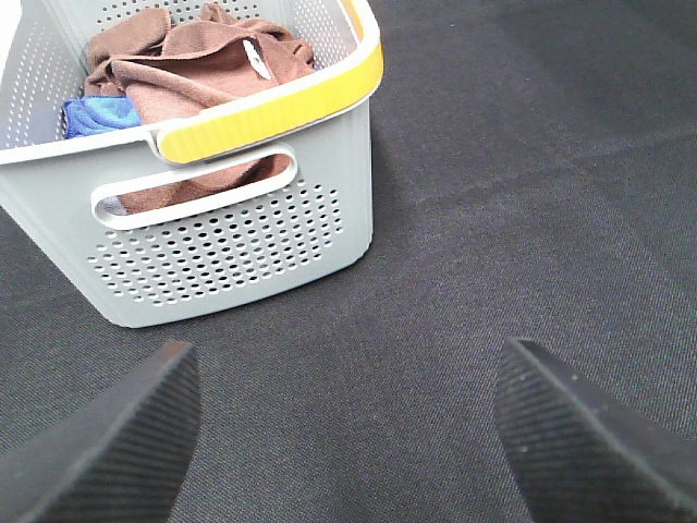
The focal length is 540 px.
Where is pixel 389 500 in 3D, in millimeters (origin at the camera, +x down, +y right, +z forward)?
(160, 26, 329)

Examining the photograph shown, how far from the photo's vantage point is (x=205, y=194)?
371 millimetres

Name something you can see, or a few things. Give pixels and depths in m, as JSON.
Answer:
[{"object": "towel", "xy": [202, 72], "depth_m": 0.515}, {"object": "blue cloth", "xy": [96, 116], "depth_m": 0.482}]

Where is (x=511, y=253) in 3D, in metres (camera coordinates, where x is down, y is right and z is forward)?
(0.013, 0.134, 0.439)

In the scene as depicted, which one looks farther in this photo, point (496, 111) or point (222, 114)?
point (496, 111)

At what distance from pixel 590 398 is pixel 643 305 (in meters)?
0.35

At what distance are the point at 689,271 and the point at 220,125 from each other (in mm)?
361

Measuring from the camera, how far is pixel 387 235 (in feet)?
1.52

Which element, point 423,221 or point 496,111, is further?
point 496,111

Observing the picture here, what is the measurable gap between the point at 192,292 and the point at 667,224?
38.1 centimetres

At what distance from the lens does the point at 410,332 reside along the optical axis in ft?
1.32

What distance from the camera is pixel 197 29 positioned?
561mm

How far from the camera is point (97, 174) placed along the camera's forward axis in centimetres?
30.0

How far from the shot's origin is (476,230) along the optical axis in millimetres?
459

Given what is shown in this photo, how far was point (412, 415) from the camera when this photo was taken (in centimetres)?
36.1

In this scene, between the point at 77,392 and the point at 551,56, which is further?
the point at 551,56

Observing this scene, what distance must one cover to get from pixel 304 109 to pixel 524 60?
406 mm

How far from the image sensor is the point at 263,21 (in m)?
0.58
